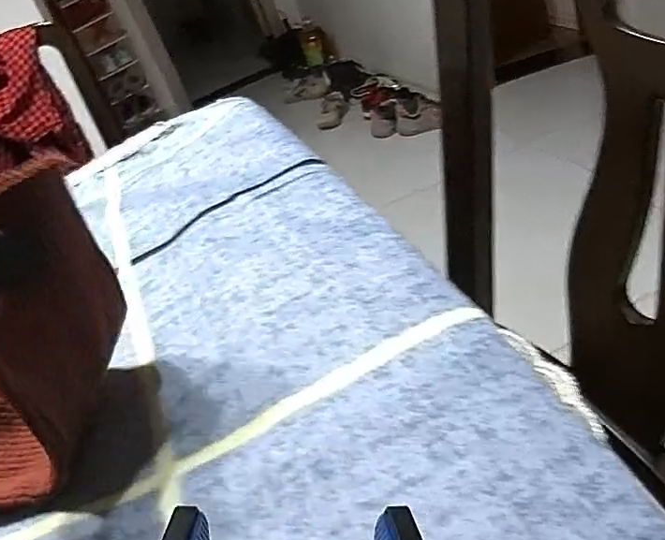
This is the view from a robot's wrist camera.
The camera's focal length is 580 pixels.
Query: Depth to pixel (470, 21), please.
Result: Somewhere near 40.2 centimetres.
Query: What's the z-distance of pixel (624, 136) from the camera?
Result: Pixel (624, 136) sits about 32.9 centimetres away.
Query: Checking: how far is pixel (470, 21) from pixel (79, 78)?
Result: Around 93.0 centimetres.
Query: the camera and pixel (165, 145) more than 100 centimetres apart? Answer yes or no.
Result: No.
Query: please estimate depth for pixel (165, 386)
Result: It's 22.7 centimetres away.
Query: From where the camera stands, is pixel (613, 411) or pixel (140, 334) closer?
Result: Pixel (140, 334), I think.
Query: What's the distance from my viewpoint to pixel (79, 78)?
Result: I'd say 106.7 centimetres.
